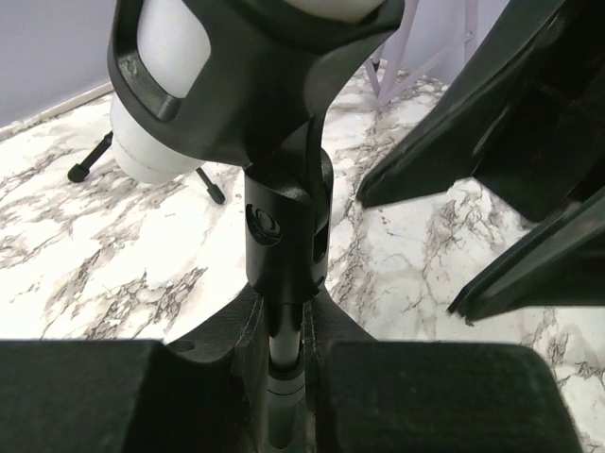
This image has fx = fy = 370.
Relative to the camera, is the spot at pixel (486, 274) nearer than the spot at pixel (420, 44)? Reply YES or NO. YES
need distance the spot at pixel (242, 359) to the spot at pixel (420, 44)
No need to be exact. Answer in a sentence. A string stretched from the spot at pixel (242, 359) to the spot at pixel (420, 44) would measure 734 mm.
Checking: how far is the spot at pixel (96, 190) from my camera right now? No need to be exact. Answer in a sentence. From the lens, the spot at pixel (96, 190) is about 413 mm away.
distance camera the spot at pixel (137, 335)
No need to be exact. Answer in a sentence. Looking through the camera, the spot at pixel (137, 335) is about 310 mm away.
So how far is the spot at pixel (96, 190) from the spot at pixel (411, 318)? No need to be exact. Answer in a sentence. The vector from the spot at pixel (96, 190) to the spot at pixel (411, 318) has a length of 364 mm.
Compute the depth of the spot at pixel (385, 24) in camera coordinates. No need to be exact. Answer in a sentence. The distance between the camera and the spot at pixel (385, 24) comes out to 67 mm.
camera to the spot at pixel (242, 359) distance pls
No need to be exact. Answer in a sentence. The distance from the camera to the spot at pixel (242, 359) is 71 mm.
